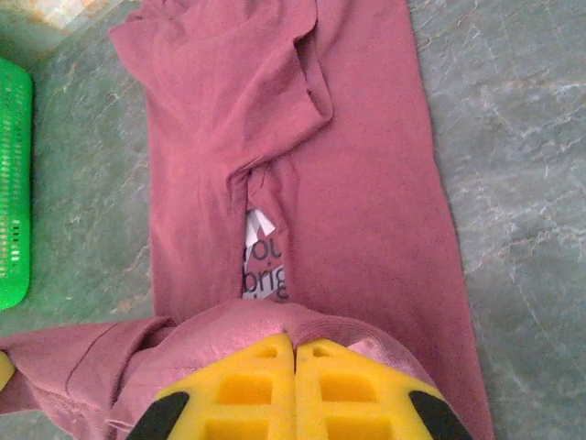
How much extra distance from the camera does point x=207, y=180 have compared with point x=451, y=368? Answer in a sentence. Point x=207, y=180 is farther by 8.3 centimetres.
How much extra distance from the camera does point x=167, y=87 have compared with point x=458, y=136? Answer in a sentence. Point x=167, y=87 is farther by 9.1 centimetres.
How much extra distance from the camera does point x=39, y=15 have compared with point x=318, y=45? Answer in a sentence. Point x=39, y=15 is farther by 19.8 centimetres.
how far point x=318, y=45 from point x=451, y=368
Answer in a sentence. My estimate is 20.0 centimetres.
